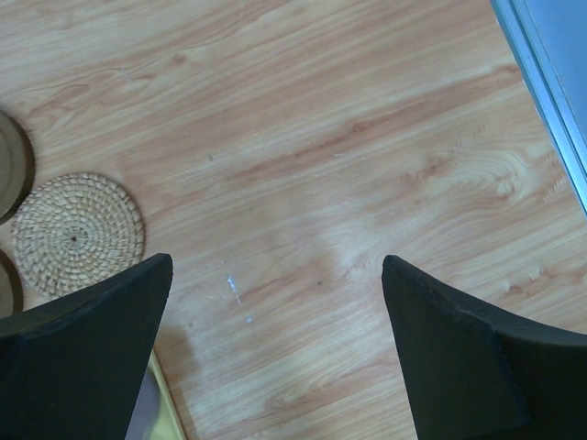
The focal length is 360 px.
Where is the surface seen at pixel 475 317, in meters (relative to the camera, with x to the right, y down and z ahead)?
(0.043, 0.023, 0.082)

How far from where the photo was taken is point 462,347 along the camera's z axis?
82 millimetres

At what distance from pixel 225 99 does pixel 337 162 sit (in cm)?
10.6

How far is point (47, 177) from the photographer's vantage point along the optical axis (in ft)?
0.961

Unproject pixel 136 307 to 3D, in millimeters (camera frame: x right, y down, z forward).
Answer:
(-51, 30, 117)

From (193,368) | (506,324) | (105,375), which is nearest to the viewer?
(506,324)

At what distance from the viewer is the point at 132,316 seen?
114mm

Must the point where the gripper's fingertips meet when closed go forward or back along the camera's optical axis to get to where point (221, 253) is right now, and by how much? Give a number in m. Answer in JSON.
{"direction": "forward", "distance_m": 0.141}

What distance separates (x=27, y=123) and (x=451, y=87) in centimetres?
35.5

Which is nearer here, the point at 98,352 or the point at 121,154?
the point at 98,352

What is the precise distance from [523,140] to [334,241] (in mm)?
179

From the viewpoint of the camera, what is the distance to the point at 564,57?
30.2 centimetres

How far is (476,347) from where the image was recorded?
0.076 m

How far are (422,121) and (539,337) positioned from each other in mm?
259

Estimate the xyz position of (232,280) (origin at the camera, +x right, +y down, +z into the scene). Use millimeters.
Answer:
(-47, 51, 290)

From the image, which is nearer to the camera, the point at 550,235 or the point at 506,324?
the point at 506,324

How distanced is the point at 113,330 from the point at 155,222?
20.1cm

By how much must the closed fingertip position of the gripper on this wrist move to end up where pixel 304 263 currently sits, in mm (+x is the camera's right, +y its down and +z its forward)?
(17, 18, 141)

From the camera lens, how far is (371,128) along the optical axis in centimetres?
29.5

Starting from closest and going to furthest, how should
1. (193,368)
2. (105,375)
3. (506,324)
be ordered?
1. (506,324)
2. (105,375)
3. (193,368)

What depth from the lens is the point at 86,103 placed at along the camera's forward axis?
0.295 m

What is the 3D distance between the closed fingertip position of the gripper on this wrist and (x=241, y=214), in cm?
14.8

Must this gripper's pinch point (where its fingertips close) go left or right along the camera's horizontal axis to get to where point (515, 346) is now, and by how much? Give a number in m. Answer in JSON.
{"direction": "right", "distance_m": 0.047}

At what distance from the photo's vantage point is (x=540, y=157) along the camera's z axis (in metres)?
0.294

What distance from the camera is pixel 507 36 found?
0.994ft

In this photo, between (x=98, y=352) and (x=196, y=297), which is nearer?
(x=98, y=352)
